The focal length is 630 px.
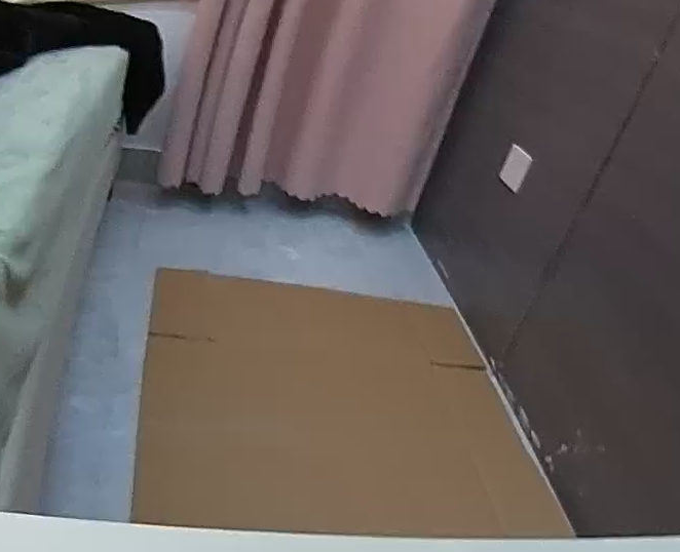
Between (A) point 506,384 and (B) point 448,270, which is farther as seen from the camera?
(B) point 448,270

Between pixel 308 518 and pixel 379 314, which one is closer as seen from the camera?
pixel 308 518

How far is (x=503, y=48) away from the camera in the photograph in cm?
148.8

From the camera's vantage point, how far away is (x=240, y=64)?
1422mm

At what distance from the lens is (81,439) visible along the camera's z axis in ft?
2.768

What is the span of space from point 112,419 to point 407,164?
40.63 inches

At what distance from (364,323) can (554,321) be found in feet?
1.289

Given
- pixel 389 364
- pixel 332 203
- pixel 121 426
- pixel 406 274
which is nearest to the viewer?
pixel 121 426

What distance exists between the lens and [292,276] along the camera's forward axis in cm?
140.2

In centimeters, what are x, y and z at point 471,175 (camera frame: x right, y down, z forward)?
(31.6, -25.7, 153.5)

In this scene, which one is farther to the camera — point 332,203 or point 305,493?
point 332,203

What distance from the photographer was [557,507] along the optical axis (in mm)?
964

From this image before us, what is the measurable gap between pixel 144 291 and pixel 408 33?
866 millimetres

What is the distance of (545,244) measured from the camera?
118.7 cm

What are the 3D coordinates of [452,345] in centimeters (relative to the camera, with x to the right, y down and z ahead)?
(23.9, 14.5, 133.0)

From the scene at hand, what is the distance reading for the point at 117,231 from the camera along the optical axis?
1404mm

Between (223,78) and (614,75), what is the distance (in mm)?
847

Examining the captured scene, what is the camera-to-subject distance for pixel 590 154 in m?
1.099

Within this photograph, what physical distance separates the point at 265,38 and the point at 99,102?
2.253ft

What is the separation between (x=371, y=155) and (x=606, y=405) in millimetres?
939

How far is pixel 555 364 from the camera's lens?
3.542 feet

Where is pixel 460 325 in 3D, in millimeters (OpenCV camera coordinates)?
(271, 109, 1413)

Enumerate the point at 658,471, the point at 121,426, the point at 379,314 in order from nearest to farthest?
1. the point at 658,471
2. the point at 121,426
3. the point at 379,314
